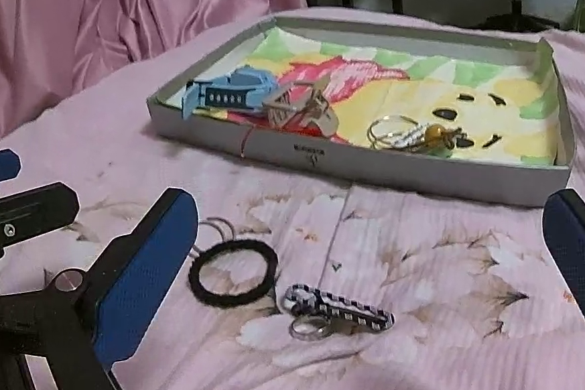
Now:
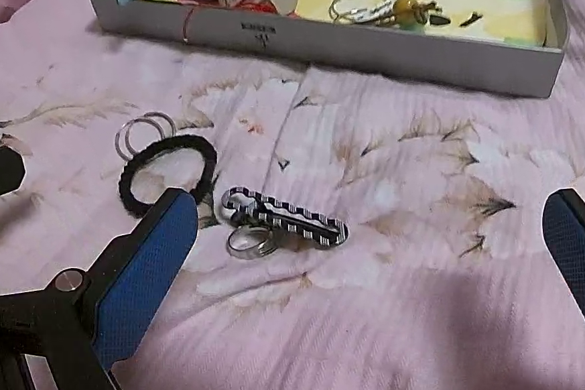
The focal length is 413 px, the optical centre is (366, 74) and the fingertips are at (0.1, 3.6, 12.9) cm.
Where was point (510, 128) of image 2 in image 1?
[525, 235]
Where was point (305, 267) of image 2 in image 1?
[359, 347]
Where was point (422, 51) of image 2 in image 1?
[450, 173]
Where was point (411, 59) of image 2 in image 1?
[441, 180]
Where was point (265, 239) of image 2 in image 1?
[324, 326]
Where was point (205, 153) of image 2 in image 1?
[266, 255]
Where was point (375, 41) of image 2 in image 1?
[410, 165]
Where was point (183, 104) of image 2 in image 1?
[241, 211]
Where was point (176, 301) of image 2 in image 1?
[250, 371]
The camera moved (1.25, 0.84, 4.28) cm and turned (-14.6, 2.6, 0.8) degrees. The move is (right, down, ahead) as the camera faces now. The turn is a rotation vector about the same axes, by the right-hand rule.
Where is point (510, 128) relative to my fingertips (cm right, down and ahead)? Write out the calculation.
Match in image 1: (525, 235)
Lens distortion: too large to triangulate
Depth ≈ 19.6 cm
Right of the camera ≈ 7.2 cm
Down from the camera ≈ 2.7 cm
Offset = (right, down, depth) - fingertips = (7.2, 2.7, 19.6) - (0.1, 3.6, 12.9) = (7.1, -0.9, 6.7) cm
Is that point where the fingertips would close? no
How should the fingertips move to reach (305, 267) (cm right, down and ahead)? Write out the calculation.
Match in image 1: (359, 347)
Lens distortion: too large to triangulate
Depth ≈ 13.6 cm
Right of the camera ≈ -2.2 cm
Down from the camera ≈ 6.9 cm
Offset = (right, down, depth) - fingertips = (-2.2, 6.9, 13.6) - (0.1, 3.6, 12.9) = (-2.3, 3.3, 0.7) cm
Is that point where the fingertips would close? no
